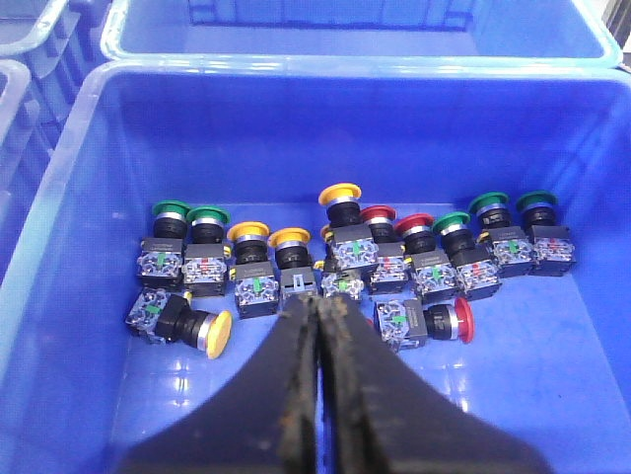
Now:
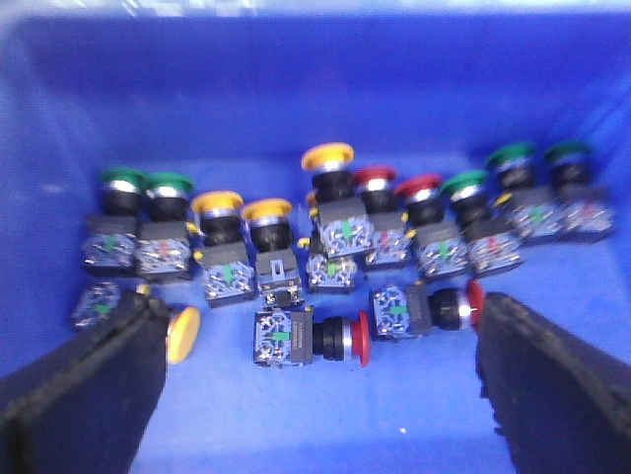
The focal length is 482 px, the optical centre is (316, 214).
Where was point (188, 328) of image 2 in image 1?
[224, 327]
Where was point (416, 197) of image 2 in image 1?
[412, 231]
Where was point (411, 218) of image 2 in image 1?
[408, 249]
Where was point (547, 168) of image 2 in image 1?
[519, 213]
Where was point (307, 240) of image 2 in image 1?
[321, 262]
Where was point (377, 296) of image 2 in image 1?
[380, 308]
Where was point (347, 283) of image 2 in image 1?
[355, 298]
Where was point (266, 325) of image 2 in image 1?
hidden
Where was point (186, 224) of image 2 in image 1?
[223, 246]
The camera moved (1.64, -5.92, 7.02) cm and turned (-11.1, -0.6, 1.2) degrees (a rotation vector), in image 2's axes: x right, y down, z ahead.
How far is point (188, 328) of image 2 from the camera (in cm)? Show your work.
In image 1: (224, 327)
Lens distortion: small
Without the rotation = (224, 327) rotated by (11.1, 0.6, -1.2) degrees = (233, 233)
Shift in y = 233 - 328 = -95 px
Pixels from centre = 233 - 214 = 19 px
Depth = (focal length * move down - pixels from centre * move ahead) / shift = (482 * (-5.92) - 19 * 7.02) / (-95) = (-2853.44 - 133.38) / (-95) = -2986.82 / (-95) = 31.4 cm
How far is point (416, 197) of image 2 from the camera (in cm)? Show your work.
In image 1: (412, 231)
Lens distortion: small
Without the rotation = (412, 231) rotated by (11.1, 0.6, -1.2) degrees = (418, 135)
Shift in y = 135 - 197 = -62 px
Pixels from centre = 135 - 214 = -79 px
Depth = (focal length * move down - pixels from centre * move ahead) / shift = (482 * (-5.92) - (-79) * 7.02) / (-62) = (-2853.44 - (-554.58)) / (-62) = -2298.86 / (-62) = 37.1 cm
